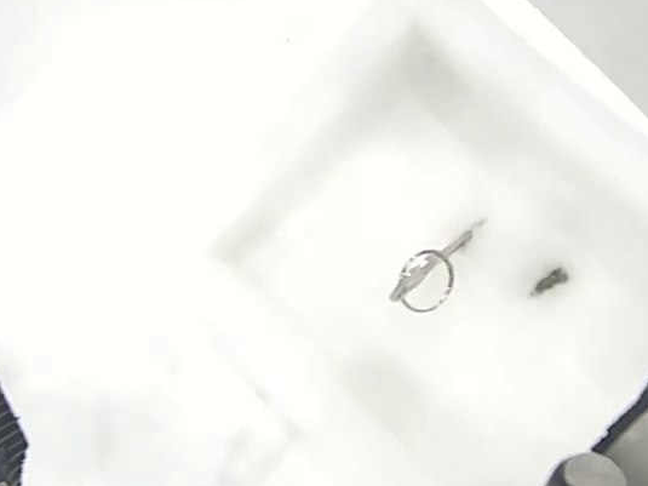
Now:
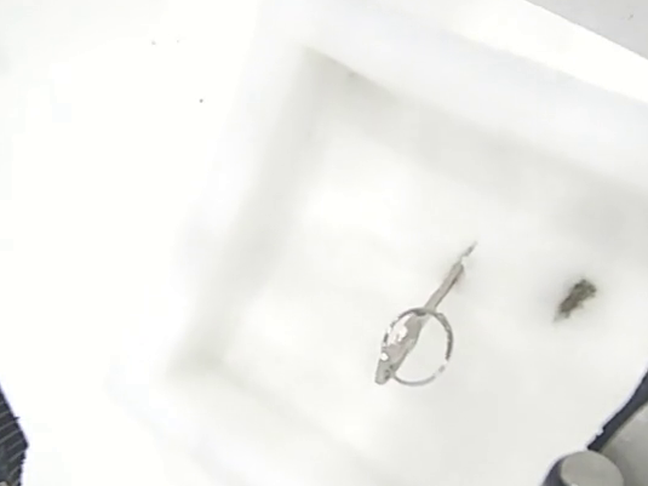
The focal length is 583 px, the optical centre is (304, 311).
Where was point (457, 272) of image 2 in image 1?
[466, 237]
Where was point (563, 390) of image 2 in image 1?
[524, 350]
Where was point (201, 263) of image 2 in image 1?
[245, 176]
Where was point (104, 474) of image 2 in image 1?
[91, 342]
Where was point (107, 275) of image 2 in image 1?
[150, 164]
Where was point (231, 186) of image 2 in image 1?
[293, 118]
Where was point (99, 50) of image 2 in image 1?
out of view
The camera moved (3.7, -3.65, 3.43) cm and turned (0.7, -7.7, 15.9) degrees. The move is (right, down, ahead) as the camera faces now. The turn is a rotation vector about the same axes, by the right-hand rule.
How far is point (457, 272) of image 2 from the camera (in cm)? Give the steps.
In image 1: (466, 237)
Lens distortion: small
Without the rotation = (466, 237) rotated by (-0.7, 7.7, -15.9) degrees = (525, 187)
Shift in y = 187 − 272 = -85 px
Pixels from centre = 187 − 311 = -124 px
Depth = (focal length × move down − pixels from centre × move ahead) ÷ shift = (583 × (-3.65) − (-124) × 3.43) ÷ (-85) = (-2127.95 − (-425.32)) ÷ (-85) = -1702.63 ÷ (-85) = 20.0 cm
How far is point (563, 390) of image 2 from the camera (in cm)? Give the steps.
In image 1: (524, 350)
Lens distortion: small
Without the rotation = (524, 350) rotated by (-0.7, 7.7, -15.9) degrees = (621, 283)
Shift in y = 283 − 390 = -107 px
Pixels from centre = 283 − 311 = -28 px
Depth = (focal length × move down − pixels from centre × move ahead) ÷ shift = (583 × (-3.65) − (-28) × 3.43) ÷ (-107) = (-2127.95 − (-96.04)) ÷ (-107) = -2031.91 ÷ (-107) = 19.0 cm
